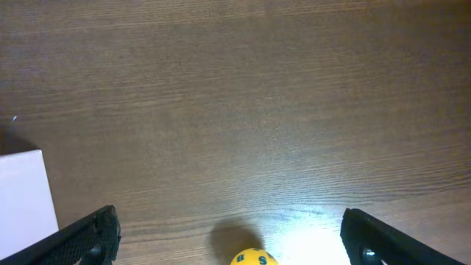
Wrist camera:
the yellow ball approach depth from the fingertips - 13.1 cm
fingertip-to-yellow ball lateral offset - 2.1 cm right
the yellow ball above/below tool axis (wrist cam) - 18.5 cm down
